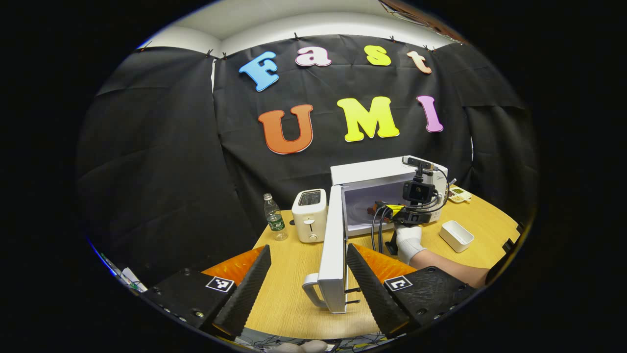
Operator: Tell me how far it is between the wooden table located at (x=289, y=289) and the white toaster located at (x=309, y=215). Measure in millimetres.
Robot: 294 millimetres
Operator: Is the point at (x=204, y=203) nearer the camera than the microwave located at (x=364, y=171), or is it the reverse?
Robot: the microwave located at (x=364, y=171)
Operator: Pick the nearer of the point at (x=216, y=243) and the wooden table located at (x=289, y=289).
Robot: the wooden table located at (x=289, y=289)
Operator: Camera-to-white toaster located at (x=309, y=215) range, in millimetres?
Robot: 528 millimetres
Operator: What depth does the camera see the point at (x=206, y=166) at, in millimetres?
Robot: 720 millimetres
